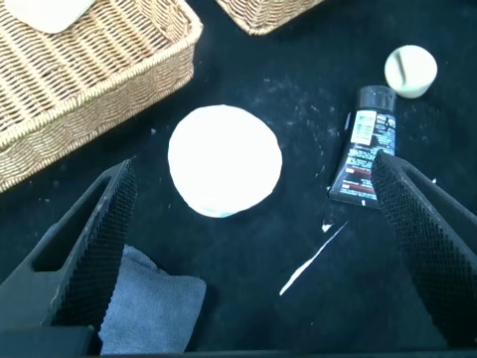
(1) If you cut out the white roll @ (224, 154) and the black tube and pasted them in a row reversing their left-to-right order, which would be leftmost, the white roll or the black tube?
(A) the black tube
(B) the white roll
Solution: (A)
(2) Is a small rightward camera yaw a good way to centre the black tube?
(A) no
(B) yes
Solution: (B)
